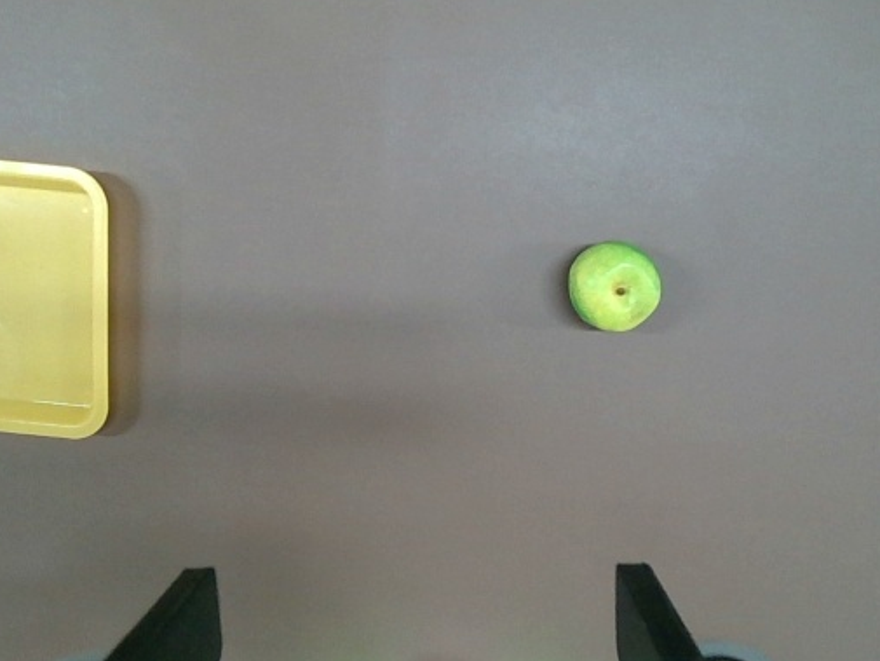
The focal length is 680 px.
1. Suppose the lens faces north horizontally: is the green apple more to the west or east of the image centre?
east
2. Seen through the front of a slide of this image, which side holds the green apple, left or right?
right
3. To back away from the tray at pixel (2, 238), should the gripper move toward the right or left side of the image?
right
